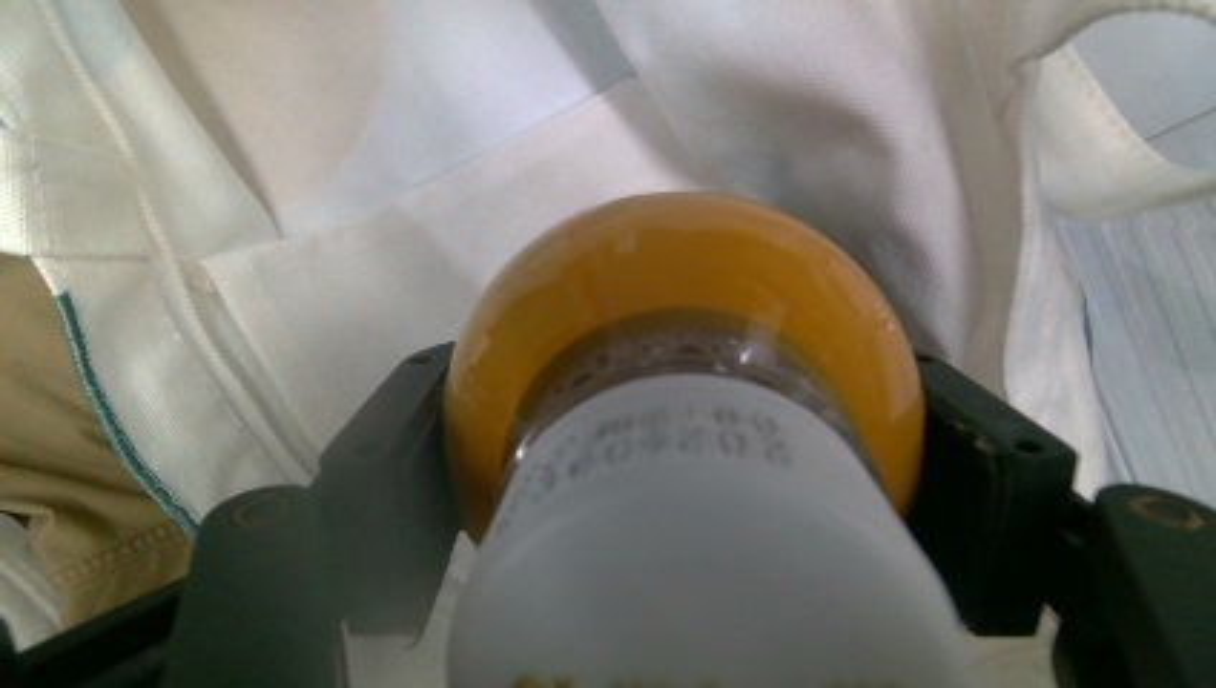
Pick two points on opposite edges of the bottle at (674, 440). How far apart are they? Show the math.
True size: about 6.2 cm
Edges: (448, 440), (919, 440)
Apparent size = 919 - 448 = 471 px
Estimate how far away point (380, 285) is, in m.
0.196
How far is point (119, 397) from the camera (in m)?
0.128
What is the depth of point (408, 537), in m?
0.074
